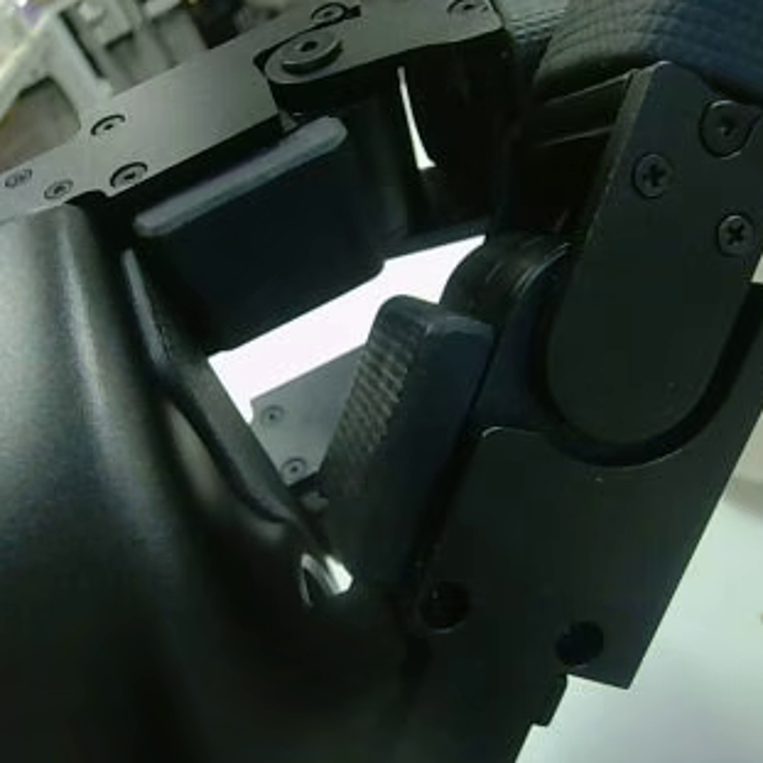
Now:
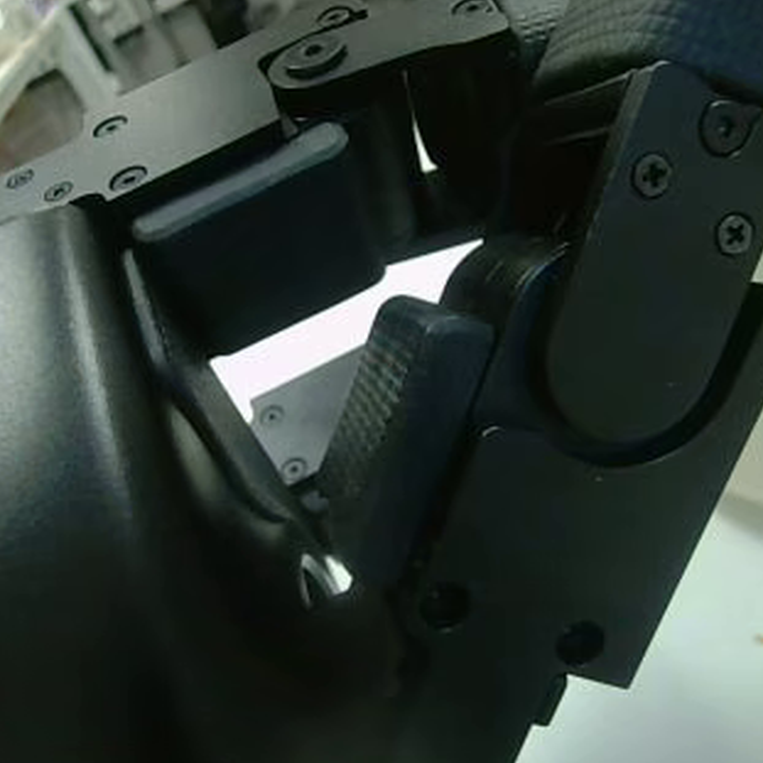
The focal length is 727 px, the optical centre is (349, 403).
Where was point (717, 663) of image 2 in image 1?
[721, 643]
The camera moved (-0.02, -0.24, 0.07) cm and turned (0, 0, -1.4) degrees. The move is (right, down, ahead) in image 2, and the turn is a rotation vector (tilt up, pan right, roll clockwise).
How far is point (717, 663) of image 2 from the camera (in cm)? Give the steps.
Match in image 1: (721, 643)
Lens distortion: small
With the camera's turn undone = (721, 643) rotated by (0, 0, 1.4) degrees = (715, 652)
Shift in y = 652 - 663 = -11 px
Pixels from centre = 652 - 403 = 249 px
Depth = (focal length * move down - pixels from centre * move ahead) / shift = (727 * (-0.24) - 249 * 0.07) / (-11) = (-174.48 - 17.43) / (-11) = -191.91 / (-11) = 17.4 cm
